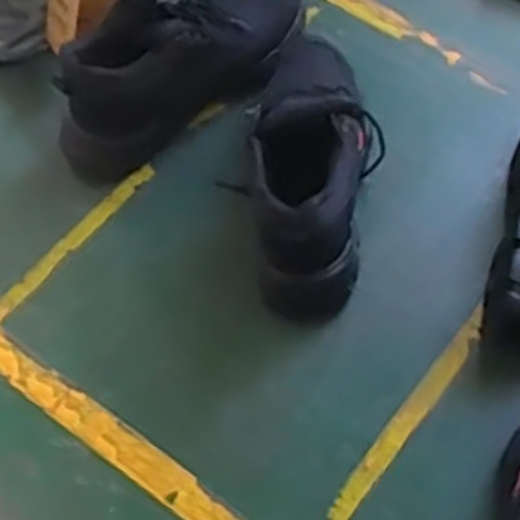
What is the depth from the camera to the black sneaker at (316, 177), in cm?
89.0
